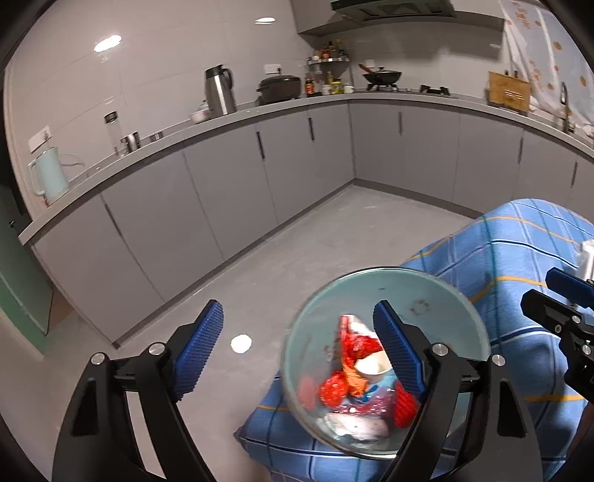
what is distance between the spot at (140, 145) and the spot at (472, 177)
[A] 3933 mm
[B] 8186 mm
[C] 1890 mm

C

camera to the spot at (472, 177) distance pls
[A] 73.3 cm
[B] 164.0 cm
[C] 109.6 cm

C

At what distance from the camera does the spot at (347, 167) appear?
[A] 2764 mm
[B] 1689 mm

B

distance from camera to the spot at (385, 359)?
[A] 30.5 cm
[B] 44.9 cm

A

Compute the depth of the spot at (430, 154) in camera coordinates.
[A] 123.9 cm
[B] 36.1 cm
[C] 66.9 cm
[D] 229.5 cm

A

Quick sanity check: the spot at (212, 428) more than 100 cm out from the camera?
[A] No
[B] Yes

A

